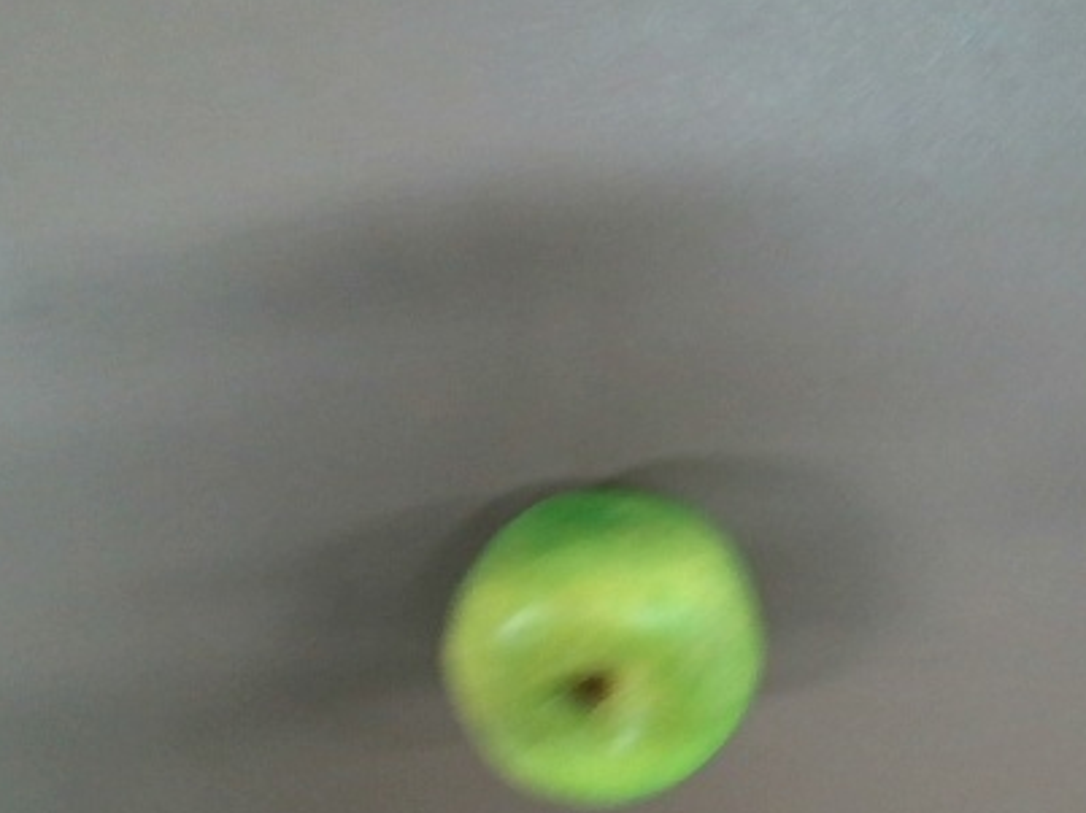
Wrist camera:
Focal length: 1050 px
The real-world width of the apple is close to 88 mm.
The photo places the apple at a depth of 260 mm.
